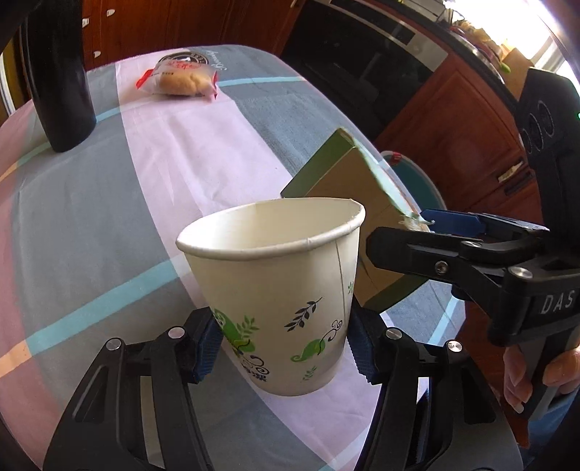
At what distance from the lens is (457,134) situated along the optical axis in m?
0.439

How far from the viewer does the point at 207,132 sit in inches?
7.89

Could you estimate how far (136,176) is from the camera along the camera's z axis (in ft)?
0.515

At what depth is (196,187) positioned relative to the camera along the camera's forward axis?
173 mm

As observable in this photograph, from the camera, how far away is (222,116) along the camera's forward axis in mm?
217

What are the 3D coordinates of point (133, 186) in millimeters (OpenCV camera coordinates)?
(-126, -41, 152)

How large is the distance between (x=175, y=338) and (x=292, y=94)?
0.329m

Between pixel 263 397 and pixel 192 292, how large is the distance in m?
0.089

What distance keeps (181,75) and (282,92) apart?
0.147 metres

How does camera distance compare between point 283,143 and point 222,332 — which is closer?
point 222,332

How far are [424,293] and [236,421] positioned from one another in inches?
8.95

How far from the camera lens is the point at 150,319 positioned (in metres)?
0.121

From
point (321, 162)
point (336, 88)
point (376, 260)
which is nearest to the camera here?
point (376, 260)

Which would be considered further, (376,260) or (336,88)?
(336,88)

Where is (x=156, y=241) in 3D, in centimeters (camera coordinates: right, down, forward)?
(-9.3, 0.4, 14.4)

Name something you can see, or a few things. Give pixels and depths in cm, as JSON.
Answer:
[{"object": "striped counter", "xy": [109, 217], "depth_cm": 13.5}]

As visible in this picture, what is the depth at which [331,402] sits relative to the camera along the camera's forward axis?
0.135 meters

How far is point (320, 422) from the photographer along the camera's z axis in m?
0.125
